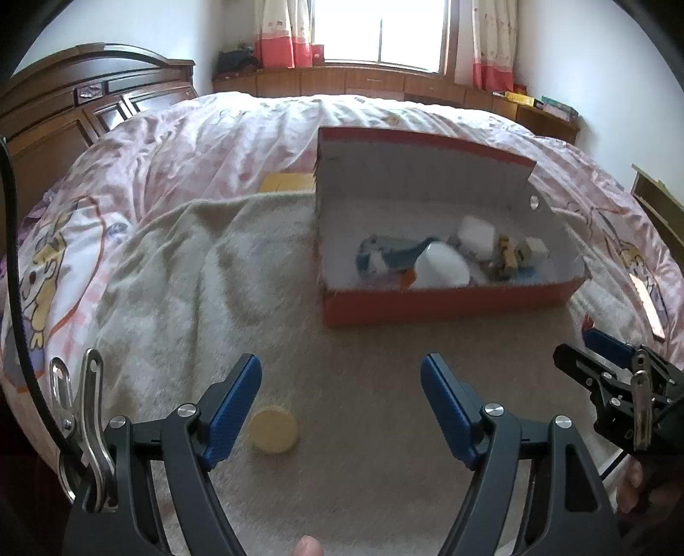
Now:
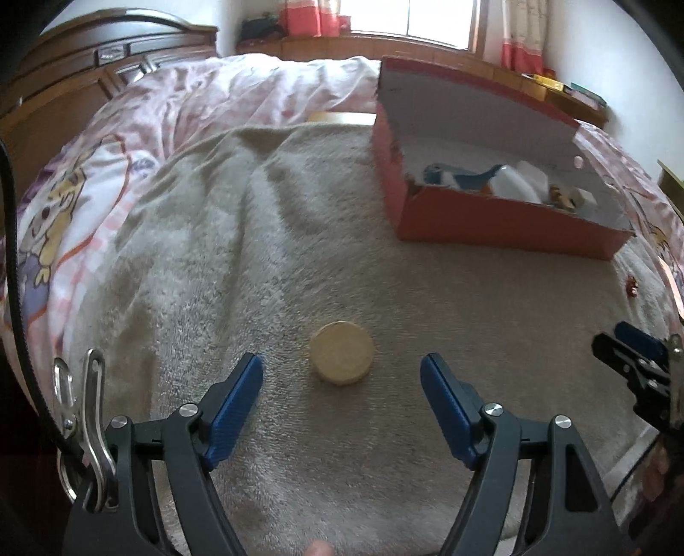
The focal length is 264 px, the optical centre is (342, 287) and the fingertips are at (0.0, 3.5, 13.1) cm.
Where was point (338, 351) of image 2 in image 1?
[271, 430]
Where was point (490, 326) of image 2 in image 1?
[410, 402]
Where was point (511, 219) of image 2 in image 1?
[433, 303]
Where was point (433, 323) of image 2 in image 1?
[353, 403]
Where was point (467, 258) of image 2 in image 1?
[392, 339]
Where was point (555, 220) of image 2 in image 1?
[485, 295]
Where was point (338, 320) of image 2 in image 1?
[271, 405]
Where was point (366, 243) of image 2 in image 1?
[298, 332]
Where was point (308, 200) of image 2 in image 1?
[250, 289]
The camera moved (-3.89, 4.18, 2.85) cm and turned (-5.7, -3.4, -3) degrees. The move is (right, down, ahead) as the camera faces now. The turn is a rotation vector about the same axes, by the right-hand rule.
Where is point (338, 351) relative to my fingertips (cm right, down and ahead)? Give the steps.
Match in image 1: (271, 430)
Lens distortion: too large to triangulate
Depth ≈ 12.6 cm
Right of the camera = (x - centre x) · depth / focal length = (338 - 342) · 12.6 / 264 = -0.2 cm
Down from the camera = (y - centre y) · depth / focal length = (351 - 287) · 12.6 / 264 = 3.1 cm
Offset = (right, down, depth) - fingertips = (-0.2, 3.1, 12.6) - (0.0, 3.5, 13.1) = (-0.2, -0.4, -0.5) cm
Between the fingers? yes
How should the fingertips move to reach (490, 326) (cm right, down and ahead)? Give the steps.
Match in image 1: (410, 402)
Lens distortion: too large to triangulate
Depth ≈ 14.3 cm
Right of the camera ≈ 9.2 cm
Down from the camera ≈ 2.4 cm
Offset = (right, down, depth) - fingertips = (9.2, 2.4, 14.3) - (0.0, 3.5, 13.1) = (9.2, -1.1, 1.2) cm
Between the fingers? no
